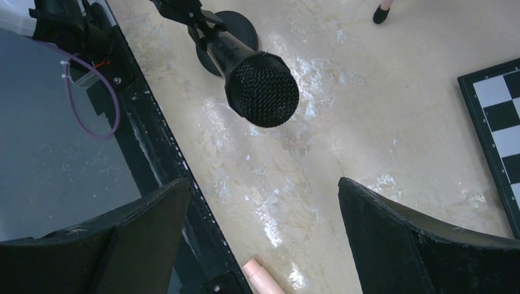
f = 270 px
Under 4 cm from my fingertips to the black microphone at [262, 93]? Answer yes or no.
No.
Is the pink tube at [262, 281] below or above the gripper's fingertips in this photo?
Below.
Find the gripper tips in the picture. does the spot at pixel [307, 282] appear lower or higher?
Lower.
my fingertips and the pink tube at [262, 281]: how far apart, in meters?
approx 0.328 m
